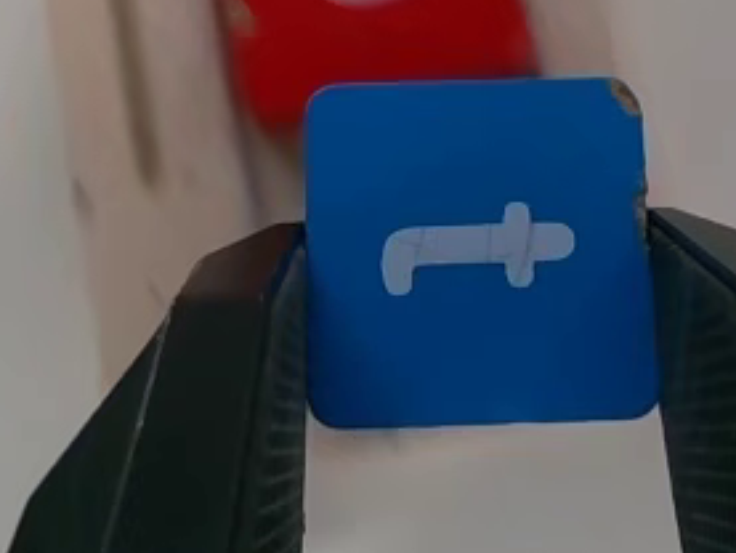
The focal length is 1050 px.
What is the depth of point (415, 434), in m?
0.109
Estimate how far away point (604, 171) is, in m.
0.095
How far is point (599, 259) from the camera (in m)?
0.093
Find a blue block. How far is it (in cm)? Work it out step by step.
Pixel: (474, 206)
Endpoints: (475, 84), (484, 421)
Span in pixels = √((484 - 475)² + (421 - 84)²) = 337 px
Real span ≈ 3.0 cm
Depth = focal length · real span / span in pixels = 1050 · 3.0 / 337 = 9.3 cm
